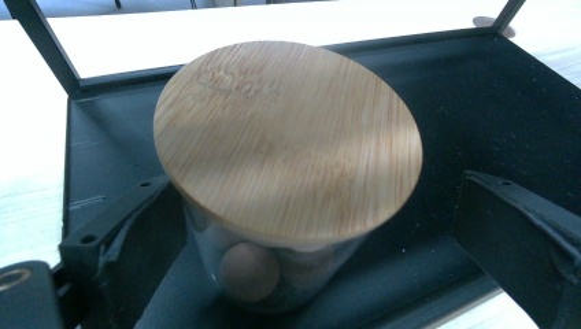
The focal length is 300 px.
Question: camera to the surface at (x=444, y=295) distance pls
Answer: Roughly 135 millimeters.

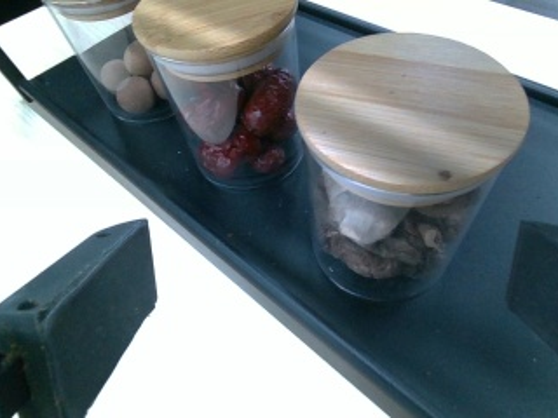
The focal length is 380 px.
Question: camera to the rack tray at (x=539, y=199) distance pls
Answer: Roughly 173 millimeters.

